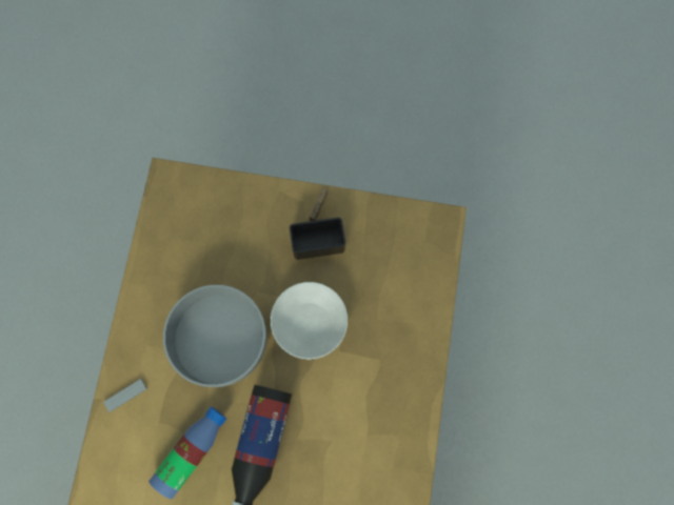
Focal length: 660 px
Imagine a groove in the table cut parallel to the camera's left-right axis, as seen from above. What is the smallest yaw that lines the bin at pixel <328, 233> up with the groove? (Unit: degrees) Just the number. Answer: 9
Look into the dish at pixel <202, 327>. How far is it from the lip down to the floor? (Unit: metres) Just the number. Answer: 0.054
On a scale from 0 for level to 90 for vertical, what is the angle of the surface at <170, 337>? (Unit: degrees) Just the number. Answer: 86
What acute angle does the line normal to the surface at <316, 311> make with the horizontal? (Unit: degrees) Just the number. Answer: 90
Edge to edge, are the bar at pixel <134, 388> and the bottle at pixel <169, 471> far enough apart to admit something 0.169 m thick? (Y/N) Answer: N
